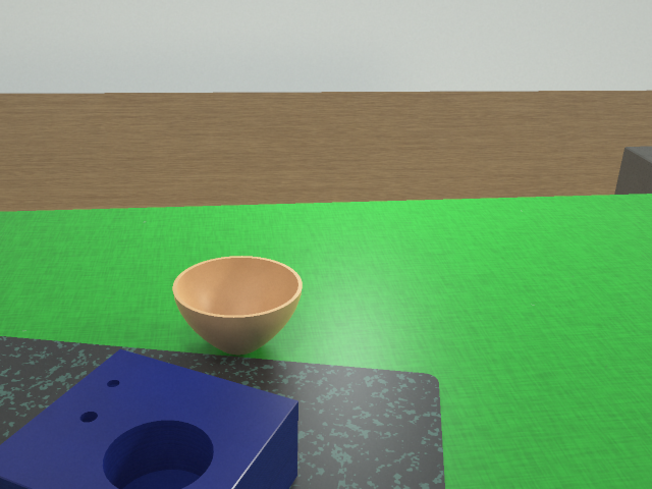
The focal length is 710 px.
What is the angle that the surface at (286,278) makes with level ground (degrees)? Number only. 77
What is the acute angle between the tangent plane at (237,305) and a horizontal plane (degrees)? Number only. 52
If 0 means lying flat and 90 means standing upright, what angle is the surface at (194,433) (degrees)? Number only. 90
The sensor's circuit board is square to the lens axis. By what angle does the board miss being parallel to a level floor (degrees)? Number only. 65
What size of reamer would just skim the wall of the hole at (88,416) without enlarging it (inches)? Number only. 0.3
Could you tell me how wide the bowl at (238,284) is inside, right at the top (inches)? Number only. 3.3
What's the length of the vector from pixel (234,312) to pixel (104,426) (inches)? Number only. 7.5
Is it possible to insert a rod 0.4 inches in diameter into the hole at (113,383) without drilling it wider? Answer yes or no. no
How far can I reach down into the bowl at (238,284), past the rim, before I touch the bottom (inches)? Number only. 1.5
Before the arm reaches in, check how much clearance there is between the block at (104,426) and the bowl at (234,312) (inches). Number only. 2.3
